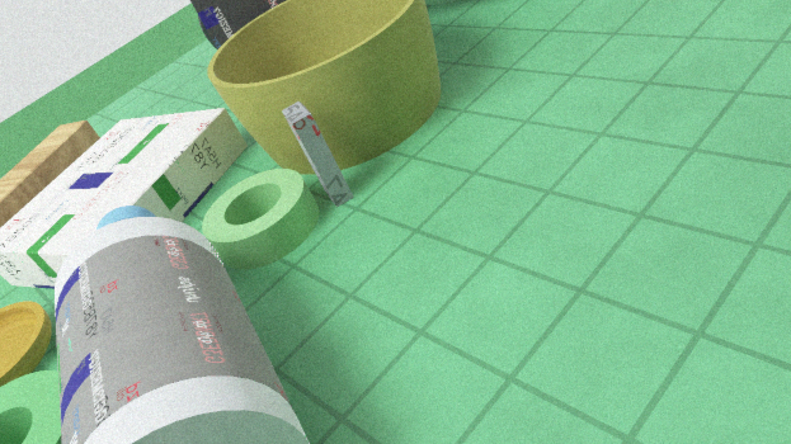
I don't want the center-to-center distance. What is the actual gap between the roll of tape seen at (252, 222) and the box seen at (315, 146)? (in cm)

0.7 centimeters

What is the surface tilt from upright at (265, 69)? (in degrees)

7°

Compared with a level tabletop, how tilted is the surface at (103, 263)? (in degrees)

2°

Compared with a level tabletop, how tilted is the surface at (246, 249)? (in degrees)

90°

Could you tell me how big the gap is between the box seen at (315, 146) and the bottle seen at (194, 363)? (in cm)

6.4 centimeters

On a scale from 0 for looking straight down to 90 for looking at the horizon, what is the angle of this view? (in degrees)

54°

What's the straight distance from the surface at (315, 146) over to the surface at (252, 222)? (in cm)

4.8 centimeters

